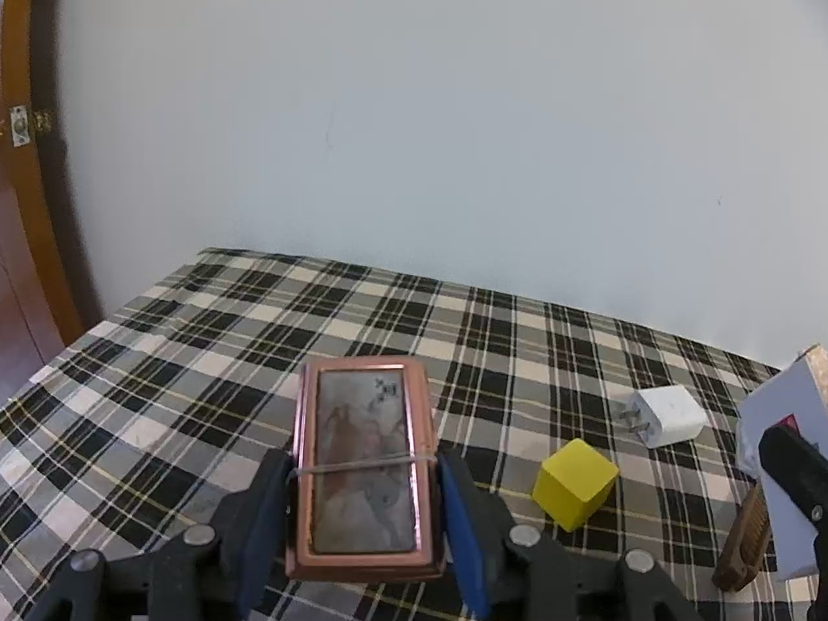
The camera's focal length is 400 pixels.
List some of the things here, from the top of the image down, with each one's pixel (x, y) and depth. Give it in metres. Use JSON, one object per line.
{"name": "white power adapter", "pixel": [661, 416], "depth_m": 0.188}
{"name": "yellow cube", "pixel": [572, 483], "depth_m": 0.151}

